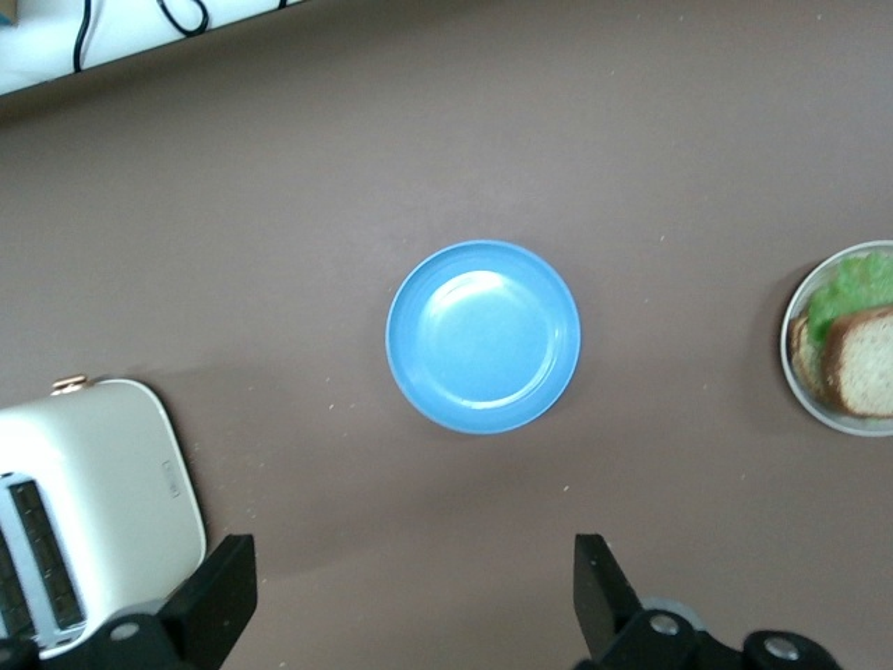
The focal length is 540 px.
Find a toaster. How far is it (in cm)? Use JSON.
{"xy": [101, 519], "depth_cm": 45.0}
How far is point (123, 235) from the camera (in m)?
0.58
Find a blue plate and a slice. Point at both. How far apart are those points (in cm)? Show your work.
Blue plate: pixel (482, 338), depth ≈ 56.8 cm
Slice: pixel (857, 359), depth ≈ 51.1 cm
Difference in the image plane ≈ 35.6 cm
Depth difference = 56.8 − 51.1 = 5.7 cm
Straight-line distance = √(difference in the image plane² + depth difference²) = √(35.6² + 5.7²) = 36.1 cm
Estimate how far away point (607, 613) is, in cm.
11.6
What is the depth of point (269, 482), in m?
0.59
